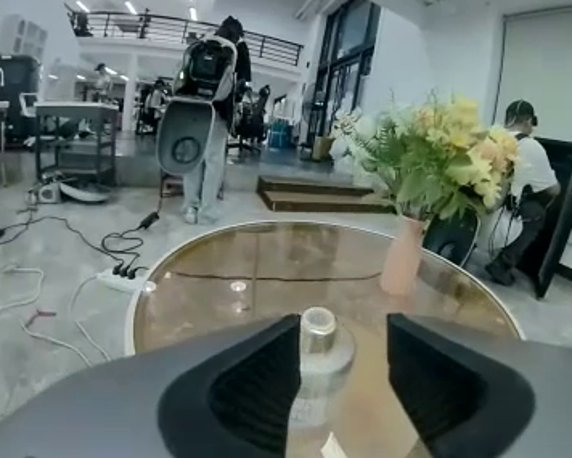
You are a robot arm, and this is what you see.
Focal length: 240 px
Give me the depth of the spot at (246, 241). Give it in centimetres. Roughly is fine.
It's about 54cm away.
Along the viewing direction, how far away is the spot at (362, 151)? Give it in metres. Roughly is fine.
The depth is 0.30m.
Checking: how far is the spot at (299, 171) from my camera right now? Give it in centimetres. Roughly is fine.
I'd say 290cm.
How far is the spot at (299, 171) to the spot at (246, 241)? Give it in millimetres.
The distance is about 2483mm.
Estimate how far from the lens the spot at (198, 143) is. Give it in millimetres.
About 1351mm.
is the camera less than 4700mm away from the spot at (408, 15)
yes
